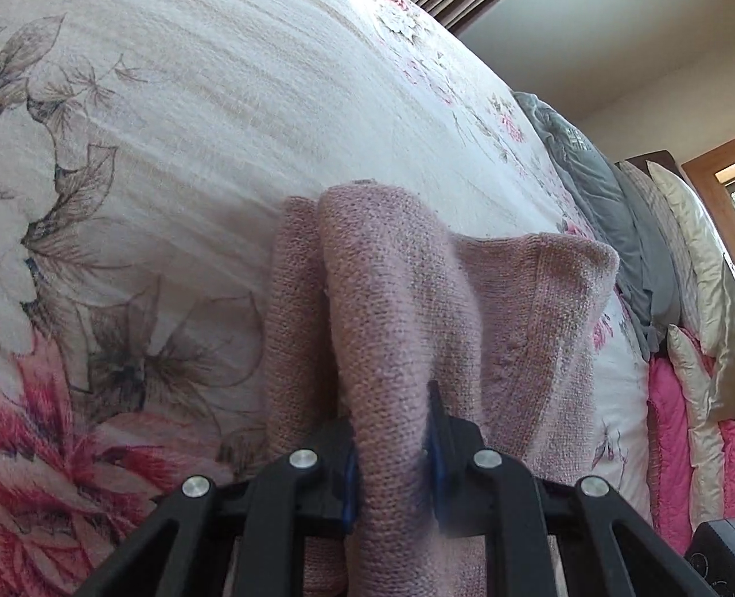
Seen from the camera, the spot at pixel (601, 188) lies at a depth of 79.1 cm.
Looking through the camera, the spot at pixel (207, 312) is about 12.0 cm away.
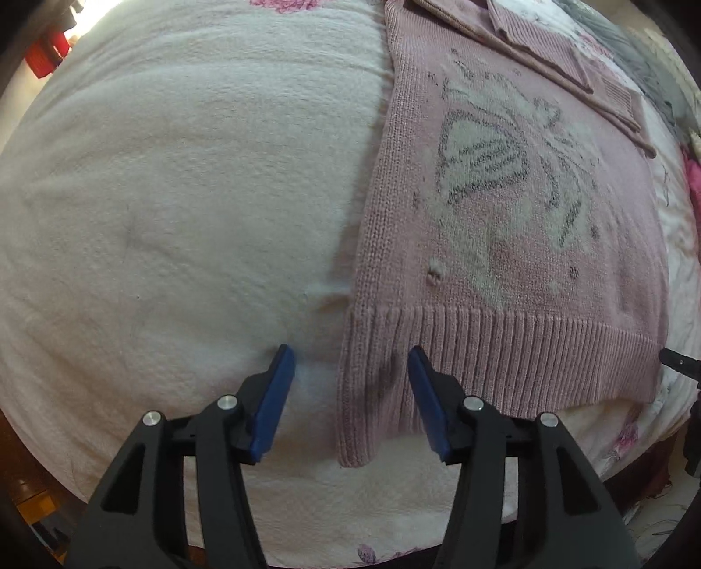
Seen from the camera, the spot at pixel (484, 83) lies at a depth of 14.5 cm.
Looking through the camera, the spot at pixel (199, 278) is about 10.5 cm away.
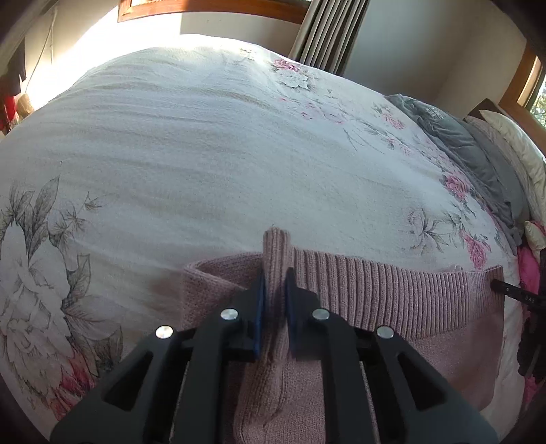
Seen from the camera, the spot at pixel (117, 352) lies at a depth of 8.9 cm.
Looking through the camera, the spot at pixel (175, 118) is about 21.4 cm away.
